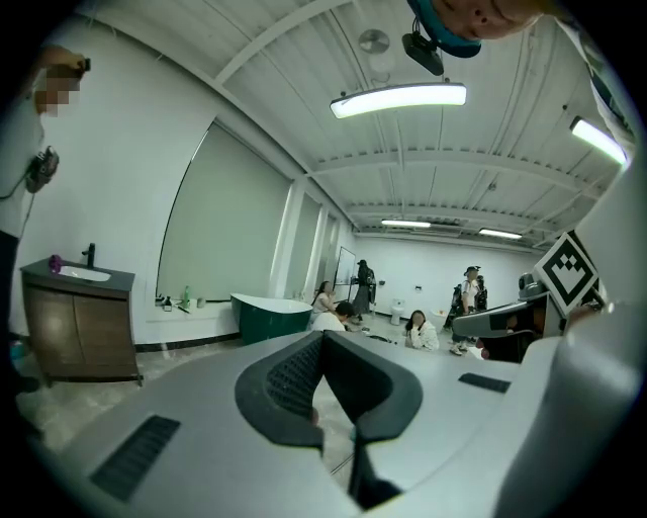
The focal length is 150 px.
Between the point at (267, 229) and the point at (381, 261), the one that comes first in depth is the point at (267, 229).
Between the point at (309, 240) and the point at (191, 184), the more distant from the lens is the point at (309, 240).
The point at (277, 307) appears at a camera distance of 2.20 m.
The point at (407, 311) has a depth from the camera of 4.19 m.
